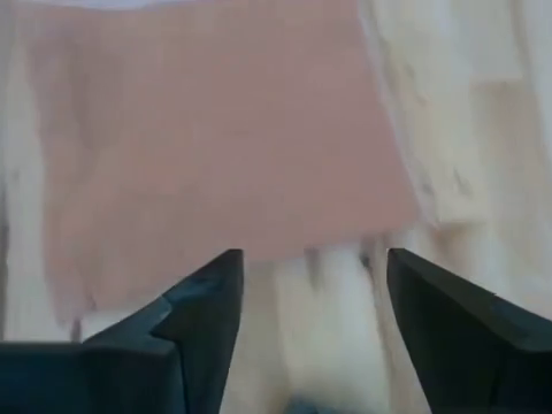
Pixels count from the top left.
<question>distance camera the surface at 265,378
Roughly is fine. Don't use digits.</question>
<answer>Seven inches.</answer>
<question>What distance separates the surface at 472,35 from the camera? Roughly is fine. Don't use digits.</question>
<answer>Nine inches.</answer>
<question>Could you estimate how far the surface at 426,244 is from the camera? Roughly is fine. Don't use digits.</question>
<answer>Eight inches.</answer>
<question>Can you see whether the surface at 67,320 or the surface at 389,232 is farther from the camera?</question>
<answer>The surface at 389,232.</answer>
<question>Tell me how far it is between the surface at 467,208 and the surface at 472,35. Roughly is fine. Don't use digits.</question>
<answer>Four inches.</answer>
